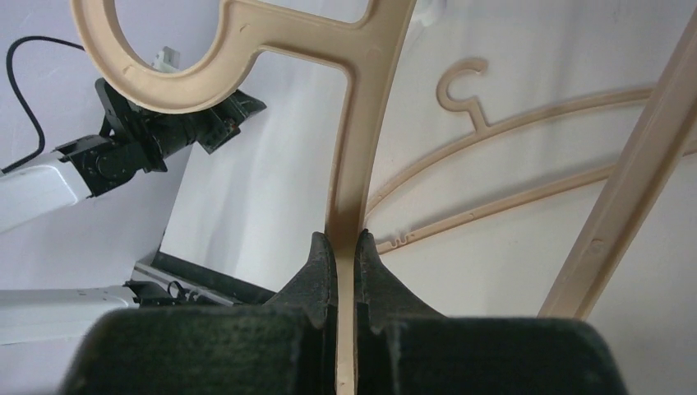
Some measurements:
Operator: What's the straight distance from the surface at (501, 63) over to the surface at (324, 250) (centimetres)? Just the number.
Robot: 45.0
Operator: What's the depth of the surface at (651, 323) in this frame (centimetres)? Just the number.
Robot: 32.3
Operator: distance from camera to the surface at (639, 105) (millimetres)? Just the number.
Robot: 371
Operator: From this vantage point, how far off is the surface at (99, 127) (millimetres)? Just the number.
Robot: 746
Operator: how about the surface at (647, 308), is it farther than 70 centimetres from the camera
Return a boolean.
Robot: False
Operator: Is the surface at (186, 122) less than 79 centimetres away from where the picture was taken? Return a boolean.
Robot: True
